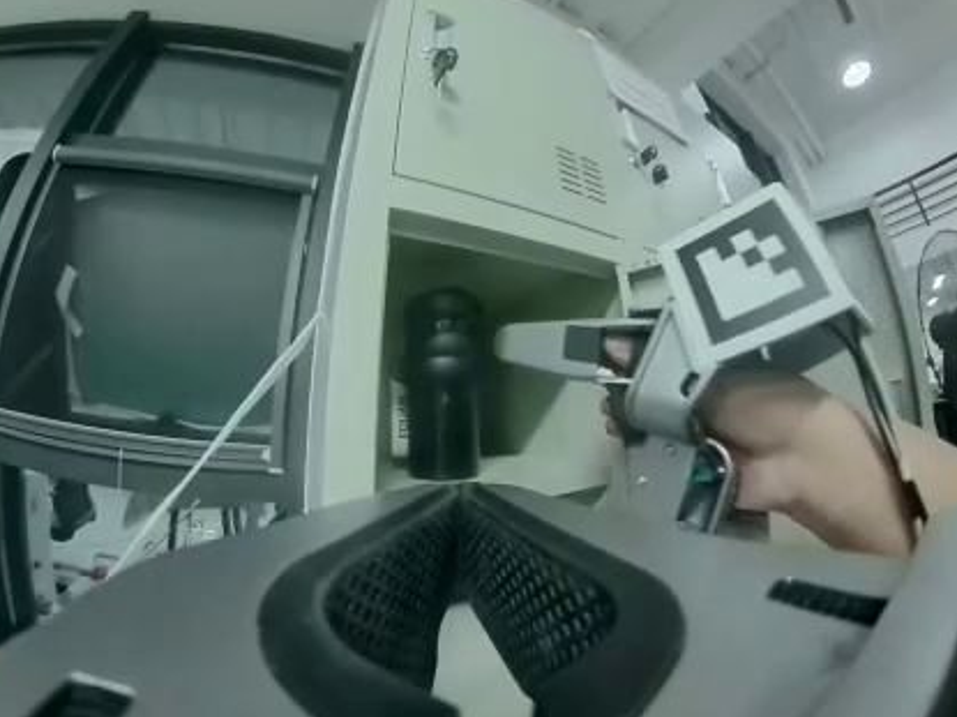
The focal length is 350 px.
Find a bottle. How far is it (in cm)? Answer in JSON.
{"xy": [443, 386], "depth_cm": 33.9}
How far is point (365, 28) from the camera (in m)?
1.225
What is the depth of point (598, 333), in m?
0.178
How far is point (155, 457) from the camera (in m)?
0.677
